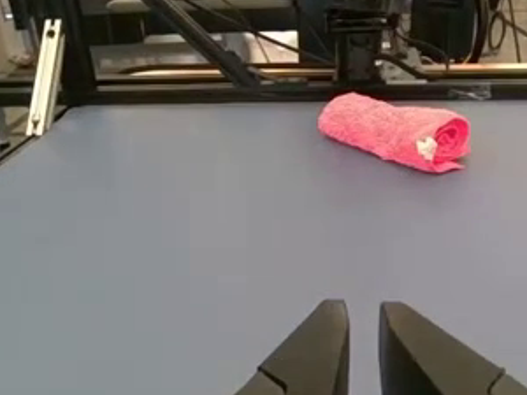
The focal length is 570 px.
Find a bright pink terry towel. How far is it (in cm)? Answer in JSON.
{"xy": [417, 137], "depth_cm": 53.5}
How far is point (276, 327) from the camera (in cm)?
35.1
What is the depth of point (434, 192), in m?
0.51
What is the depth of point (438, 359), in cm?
7.8
